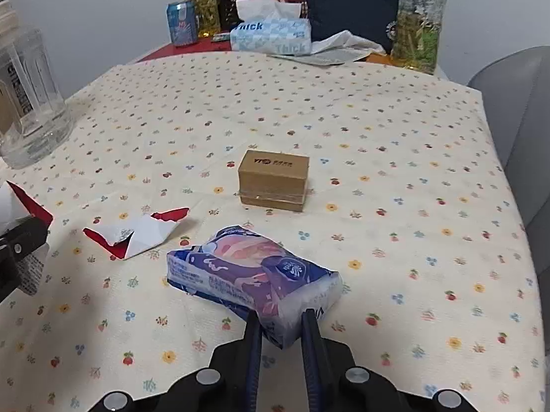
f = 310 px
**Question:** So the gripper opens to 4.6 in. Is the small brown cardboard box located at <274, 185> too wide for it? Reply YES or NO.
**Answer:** NO.

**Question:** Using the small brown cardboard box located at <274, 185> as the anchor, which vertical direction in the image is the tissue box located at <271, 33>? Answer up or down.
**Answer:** Up.

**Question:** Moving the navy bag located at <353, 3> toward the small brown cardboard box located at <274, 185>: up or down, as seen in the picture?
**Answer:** Down.

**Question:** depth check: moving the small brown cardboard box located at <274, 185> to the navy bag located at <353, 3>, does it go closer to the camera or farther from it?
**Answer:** Farther.

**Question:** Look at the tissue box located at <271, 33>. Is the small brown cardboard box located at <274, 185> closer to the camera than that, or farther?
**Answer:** Closer.

